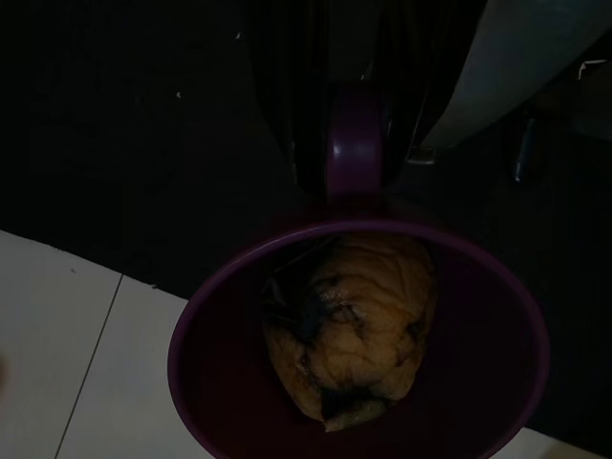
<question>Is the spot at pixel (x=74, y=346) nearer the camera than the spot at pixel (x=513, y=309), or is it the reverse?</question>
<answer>spot at pixel (x=513, y=309)</answer>
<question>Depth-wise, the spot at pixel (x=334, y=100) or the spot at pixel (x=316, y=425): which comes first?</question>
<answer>spot at pixel (x=334, y=100)</answer>
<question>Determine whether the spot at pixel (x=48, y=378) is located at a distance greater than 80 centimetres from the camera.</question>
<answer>nope</answer>
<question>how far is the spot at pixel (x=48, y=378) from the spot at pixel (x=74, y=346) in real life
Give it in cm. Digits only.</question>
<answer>5.2</answer>
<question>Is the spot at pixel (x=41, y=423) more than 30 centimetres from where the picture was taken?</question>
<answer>yep</answer>
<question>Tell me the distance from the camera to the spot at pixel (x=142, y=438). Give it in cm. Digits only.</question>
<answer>46.6</answer>
